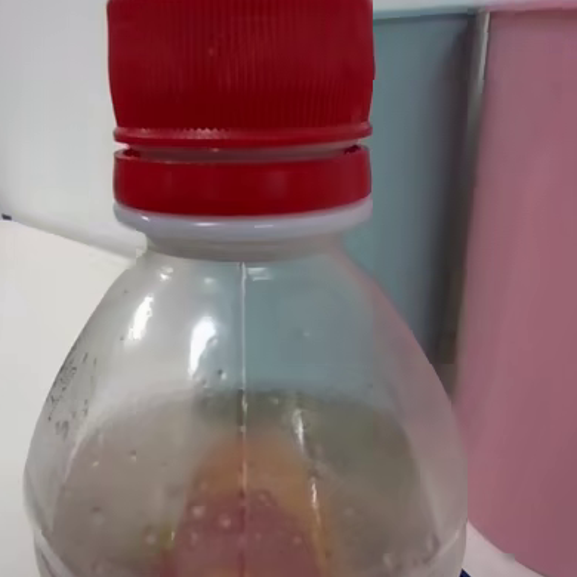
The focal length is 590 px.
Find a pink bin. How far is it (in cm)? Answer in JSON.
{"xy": [534, 352], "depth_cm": 21.8}
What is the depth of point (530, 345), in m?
0.219
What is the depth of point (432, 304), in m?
0.282
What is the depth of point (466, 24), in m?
0.219
